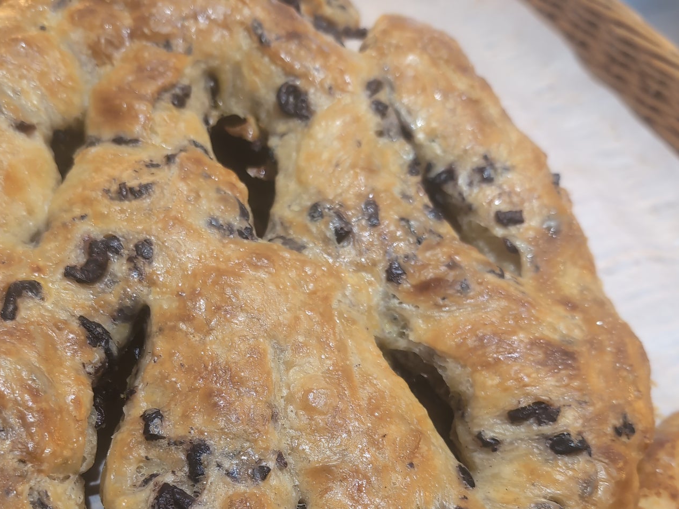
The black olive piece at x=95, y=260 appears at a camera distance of 31.0 centimetres.
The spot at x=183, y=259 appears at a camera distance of 31.4 centimetres.
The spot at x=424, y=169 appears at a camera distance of 36.6 centimetres.
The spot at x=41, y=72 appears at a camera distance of 33.5 centimetres.
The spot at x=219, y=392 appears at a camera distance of 29.8 centimetres.
